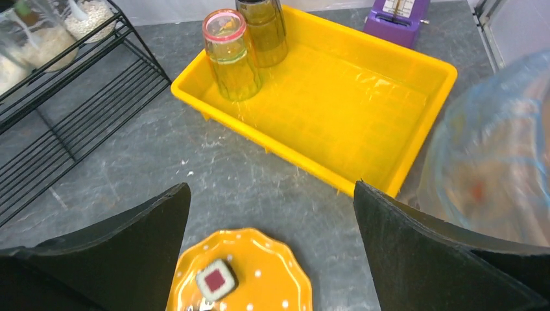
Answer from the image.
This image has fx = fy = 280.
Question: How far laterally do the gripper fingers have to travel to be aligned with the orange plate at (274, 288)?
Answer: Right: 0.2 centimetres.

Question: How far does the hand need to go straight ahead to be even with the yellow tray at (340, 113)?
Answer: About 26.5 centimetres.

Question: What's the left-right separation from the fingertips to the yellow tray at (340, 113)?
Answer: Right: 11.3 centimetres.

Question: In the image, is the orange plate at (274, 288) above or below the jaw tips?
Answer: Below.

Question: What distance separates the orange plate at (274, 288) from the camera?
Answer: About 35.8 centimetres.

